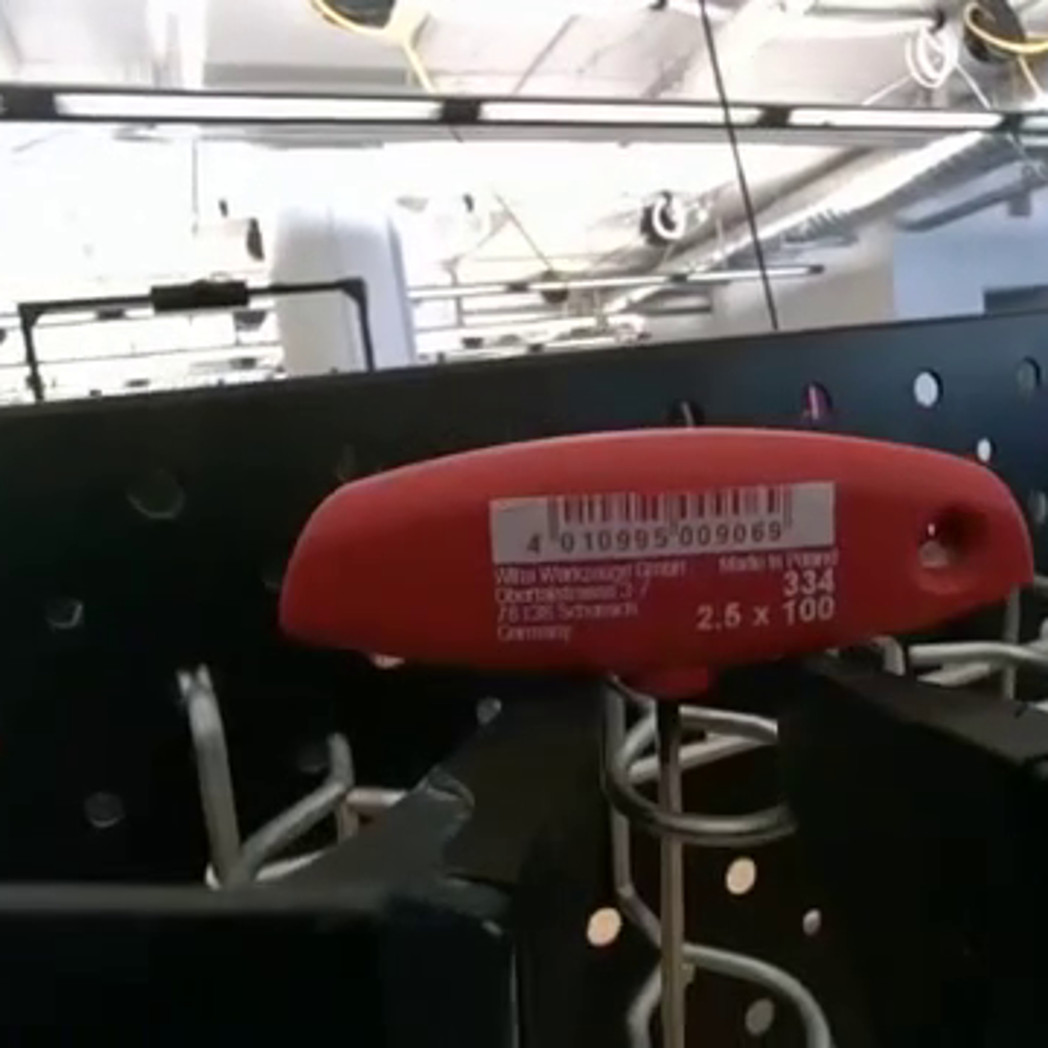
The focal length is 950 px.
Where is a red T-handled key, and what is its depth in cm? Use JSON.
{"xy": [650, 554], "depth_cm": 9.1}
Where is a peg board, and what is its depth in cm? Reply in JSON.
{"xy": [80, 569], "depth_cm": 11.5}
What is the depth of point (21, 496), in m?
0.112
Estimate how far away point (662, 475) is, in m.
0.091
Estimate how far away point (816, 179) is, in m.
4.835
